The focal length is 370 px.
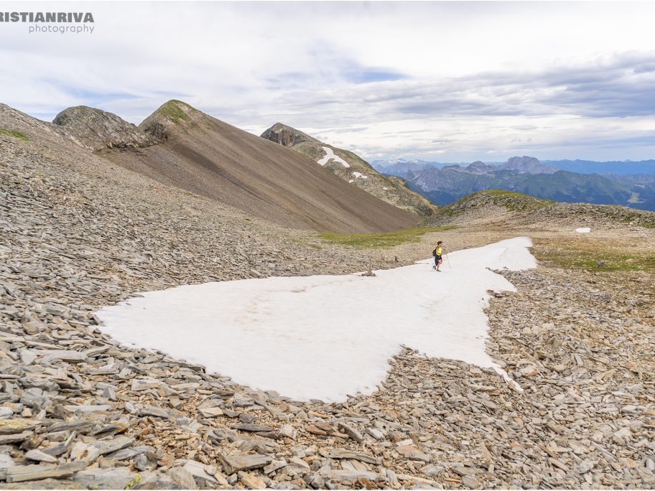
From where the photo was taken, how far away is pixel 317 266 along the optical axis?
35.6 metres

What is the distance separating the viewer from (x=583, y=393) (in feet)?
51.6

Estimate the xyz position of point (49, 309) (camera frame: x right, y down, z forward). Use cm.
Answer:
(-946, 217, 1301)

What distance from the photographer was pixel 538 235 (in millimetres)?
55467

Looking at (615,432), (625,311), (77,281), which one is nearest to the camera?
(615,432)

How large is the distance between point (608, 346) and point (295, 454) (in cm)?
1838

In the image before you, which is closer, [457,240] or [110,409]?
[110,409]

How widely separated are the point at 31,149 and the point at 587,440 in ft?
180

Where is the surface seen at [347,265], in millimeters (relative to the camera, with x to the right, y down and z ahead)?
(2083, 2005, 37738)

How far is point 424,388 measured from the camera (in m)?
14.3

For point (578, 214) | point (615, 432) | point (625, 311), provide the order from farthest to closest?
1. point (578, 214)
2. point (625, 311)
3. point (615, 432)

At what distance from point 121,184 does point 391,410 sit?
46802 millimetres

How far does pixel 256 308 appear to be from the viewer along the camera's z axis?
64.5ft

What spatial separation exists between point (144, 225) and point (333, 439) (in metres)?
28.0

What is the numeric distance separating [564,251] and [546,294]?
60.8 ft

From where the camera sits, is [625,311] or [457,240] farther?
[457,240]

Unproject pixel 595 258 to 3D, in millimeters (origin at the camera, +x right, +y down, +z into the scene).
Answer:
(26800, 1336, 36626)

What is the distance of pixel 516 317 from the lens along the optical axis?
22875mm

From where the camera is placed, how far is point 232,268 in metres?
28.7

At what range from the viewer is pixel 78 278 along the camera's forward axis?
17.1m

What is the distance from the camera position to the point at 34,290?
1422 centimetres

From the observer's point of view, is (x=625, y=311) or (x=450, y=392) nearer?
(x=450, y=392)

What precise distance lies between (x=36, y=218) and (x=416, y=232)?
62.0 meters
